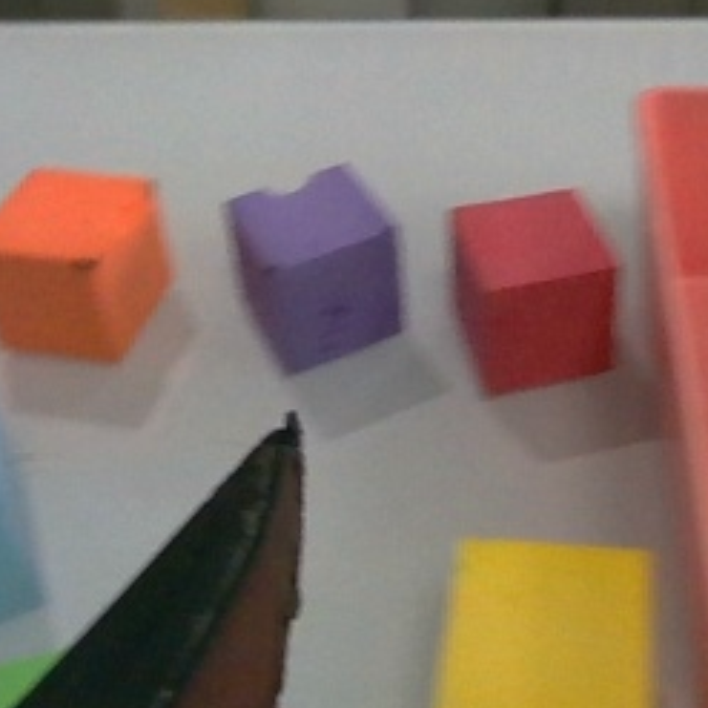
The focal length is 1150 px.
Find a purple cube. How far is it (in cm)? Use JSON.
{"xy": [316, 247], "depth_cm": 48.1}
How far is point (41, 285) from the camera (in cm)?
49.0
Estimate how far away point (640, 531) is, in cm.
43.6
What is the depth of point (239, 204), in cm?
50.8
